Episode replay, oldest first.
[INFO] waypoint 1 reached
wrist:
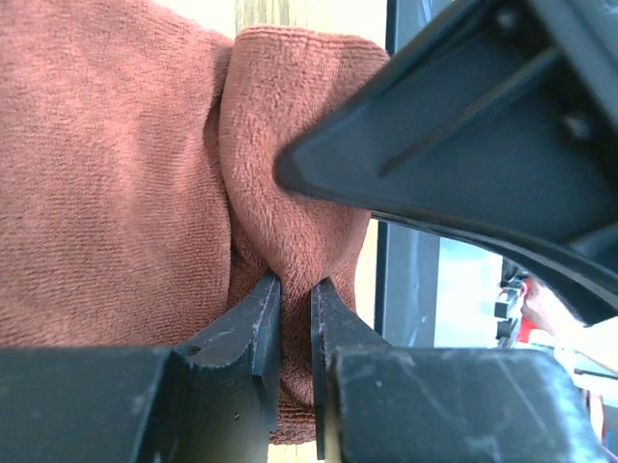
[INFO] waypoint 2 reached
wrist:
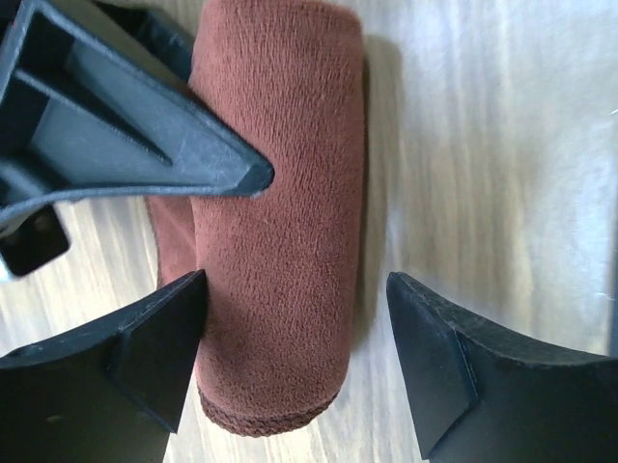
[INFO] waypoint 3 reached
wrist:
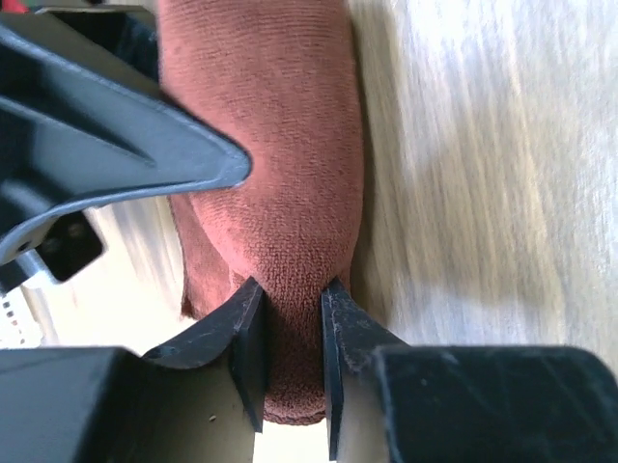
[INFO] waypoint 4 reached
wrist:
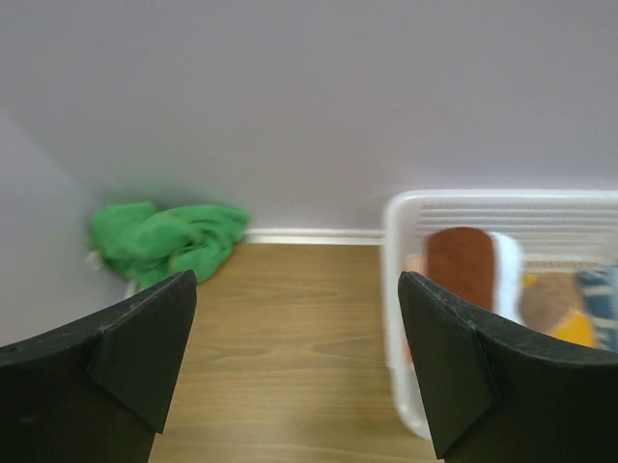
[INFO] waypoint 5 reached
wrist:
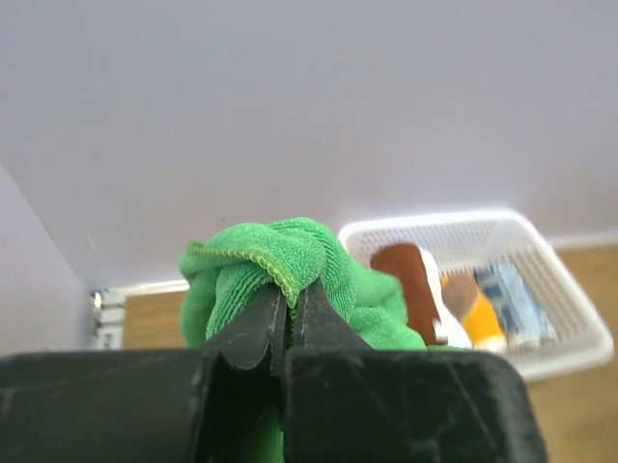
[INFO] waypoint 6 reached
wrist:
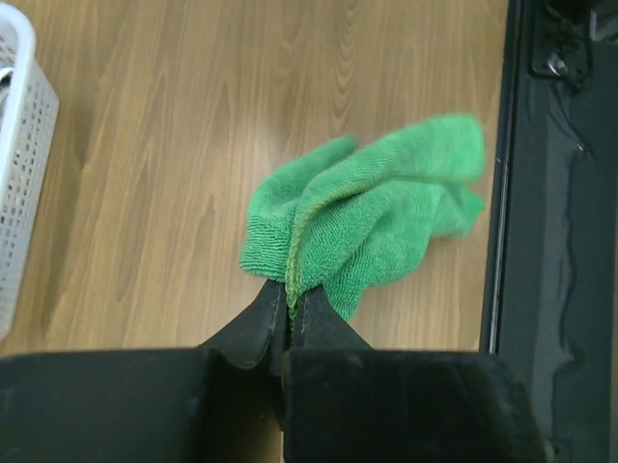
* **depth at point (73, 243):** 411 millimetres
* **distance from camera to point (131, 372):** 32 millimetres
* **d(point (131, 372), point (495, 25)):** 557 millimetres
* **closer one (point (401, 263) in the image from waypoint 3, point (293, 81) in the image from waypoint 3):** point (293, 81) in the image from waypoint 3
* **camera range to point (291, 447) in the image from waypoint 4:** 424 millimetres
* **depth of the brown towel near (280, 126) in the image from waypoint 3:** 124 millimetres
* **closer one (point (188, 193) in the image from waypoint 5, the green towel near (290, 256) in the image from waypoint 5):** the green towel near (290, 256) in the image from waypoint 5
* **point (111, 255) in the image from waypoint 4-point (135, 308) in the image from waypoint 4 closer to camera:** point (135, 308) in the image from waypoint 4
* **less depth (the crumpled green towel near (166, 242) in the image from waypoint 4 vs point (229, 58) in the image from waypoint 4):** point (229, 58) in the image from waypoint 4
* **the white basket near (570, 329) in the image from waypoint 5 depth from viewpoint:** 527 millimetres
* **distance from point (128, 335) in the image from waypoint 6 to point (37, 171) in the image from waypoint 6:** 196 millimetres
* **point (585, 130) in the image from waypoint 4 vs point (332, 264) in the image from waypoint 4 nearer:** point (585, 130) in the image from waypoint 4
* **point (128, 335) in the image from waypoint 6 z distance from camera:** 400 millimetres
